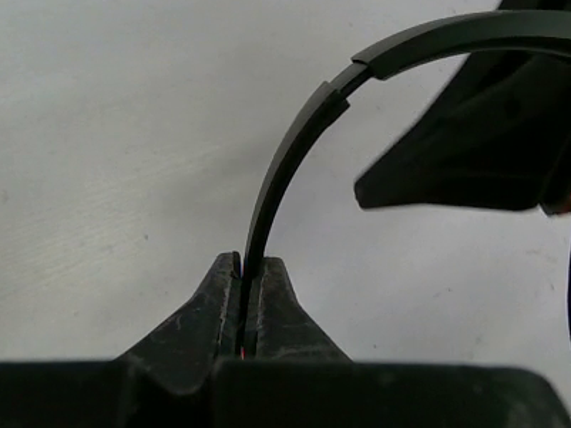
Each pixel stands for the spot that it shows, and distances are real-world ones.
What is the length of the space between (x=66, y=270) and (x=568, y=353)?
425 mm

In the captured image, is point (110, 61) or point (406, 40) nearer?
point (406, 40)

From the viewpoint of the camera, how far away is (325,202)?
425 mm

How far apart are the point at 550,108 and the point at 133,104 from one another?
0.875ft

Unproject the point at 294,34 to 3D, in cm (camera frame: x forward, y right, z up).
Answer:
(44.1, 0.7, 14.2)

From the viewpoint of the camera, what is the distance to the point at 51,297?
33.5 centimetres

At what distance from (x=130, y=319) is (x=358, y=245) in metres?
0.177

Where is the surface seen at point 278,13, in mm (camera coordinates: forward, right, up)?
(439, -6, 159)

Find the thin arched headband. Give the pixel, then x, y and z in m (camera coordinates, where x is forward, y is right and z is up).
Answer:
(313,130), at (0.126, 0.006, 0.019)

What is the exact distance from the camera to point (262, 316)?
100mm

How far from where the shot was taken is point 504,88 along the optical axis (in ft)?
0.716

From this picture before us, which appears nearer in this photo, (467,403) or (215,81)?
(467,403)

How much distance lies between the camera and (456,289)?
460 mm

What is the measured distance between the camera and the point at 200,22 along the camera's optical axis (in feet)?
1.343

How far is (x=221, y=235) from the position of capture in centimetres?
38.6

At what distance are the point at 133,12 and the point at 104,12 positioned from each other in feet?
0.065

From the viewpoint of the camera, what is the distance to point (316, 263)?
41.2cm

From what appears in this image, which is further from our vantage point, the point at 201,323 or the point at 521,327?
the point at 521,327
